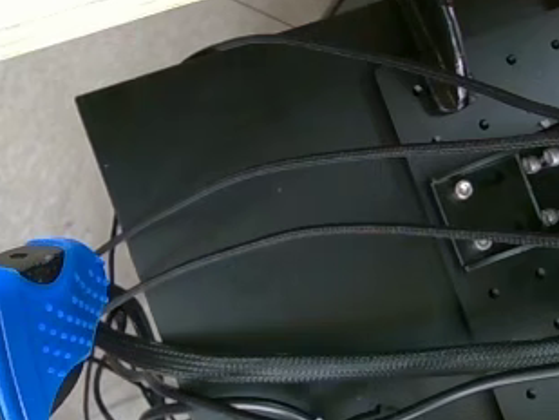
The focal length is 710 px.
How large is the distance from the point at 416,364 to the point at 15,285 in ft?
0.954

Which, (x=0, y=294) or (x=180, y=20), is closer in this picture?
(x=0, y=294)

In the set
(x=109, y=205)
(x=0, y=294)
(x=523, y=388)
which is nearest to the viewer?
(x=0, y=294)

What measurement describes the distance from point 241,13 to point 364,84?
0.564m

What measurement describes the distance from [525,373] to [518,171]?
4.68 inches

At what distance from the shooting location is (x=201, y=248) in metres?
0.392

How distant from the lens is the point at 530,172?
0.383 meters

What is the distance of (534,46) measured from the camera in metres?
0.416

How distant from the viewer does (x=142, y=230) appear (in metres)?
0.389

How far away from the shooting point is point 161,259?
390mm

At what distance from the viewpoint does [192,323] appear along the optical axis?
38.6 centimetres

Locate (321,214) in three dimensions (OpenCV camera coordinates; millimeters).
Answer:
(24, 3, 401)

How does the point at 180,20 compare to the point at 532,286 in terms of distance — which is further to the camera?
the point at 180,20

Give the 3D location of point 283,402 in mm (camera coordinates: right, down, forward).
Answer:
(2, 101, 370)

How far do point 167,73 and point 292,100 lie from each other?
0.071 meters

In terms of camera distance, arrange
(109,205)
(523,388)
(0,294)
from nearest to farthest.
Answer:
(0,294) < (523,388) < (109,205)

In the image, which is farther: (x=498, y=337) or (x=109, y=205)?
(x=109, y=205)

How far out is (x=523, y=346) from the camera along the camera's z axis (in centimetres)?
34.5

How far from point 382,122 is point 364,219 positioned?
5.8 cm

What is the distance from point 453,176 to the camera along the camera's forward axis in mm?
393

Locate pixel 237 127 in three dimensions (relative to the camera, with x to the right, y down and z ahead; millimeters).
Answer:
(-23, -46, 401)

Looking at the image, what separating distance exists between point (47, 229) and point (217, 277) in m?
0.548

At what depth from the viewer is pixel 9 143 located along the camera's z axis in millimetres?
885
